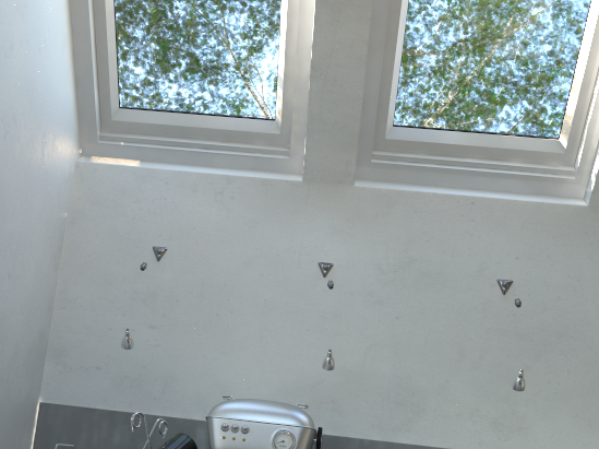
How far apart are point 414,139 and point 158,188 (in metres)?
0.92

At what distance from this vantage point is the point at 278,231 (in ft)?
11.0

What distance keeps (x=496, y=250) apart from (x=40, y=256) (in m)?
1.54

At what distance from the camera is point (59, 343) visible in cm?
323

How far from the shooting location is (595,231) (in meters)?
3.36

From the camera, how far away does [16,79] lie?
2789mm

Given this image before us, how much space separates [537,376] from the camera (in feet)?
10.5

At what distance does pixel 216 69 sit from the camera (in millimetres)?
3447

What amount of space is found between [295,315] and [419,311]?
420 mm

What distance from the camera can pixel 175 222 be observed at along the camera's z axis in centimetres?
338

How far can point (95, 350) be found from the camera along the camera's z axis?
3225 mm

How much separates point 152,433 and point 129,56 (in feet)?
4.46

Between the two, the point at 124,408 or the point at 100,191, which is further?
the point at 100,191

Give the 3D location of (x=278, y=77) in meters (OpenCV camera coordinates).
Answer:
(-0.07, -0.50, 3.43)

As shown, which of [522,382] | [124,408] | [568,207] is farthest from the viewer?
[568,207]

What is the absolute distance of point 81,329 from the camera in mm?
3249

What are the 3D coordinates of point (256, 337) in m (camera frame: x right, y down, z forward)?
(-0.15, 0.38, 3.24)

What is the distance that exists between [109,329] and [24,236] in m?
0.50

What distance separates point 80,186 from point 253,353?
873 mm

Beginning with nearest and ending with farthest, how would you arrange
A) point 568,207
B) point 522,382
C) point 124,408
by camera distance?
point 522,382
point 124,408
point 568,207

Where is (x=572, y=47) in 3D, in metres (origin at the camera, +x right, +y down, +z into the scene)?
(0.90, -0.56, 3.32)

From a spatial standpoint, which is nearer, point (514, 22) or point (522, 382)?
point (522, 382)
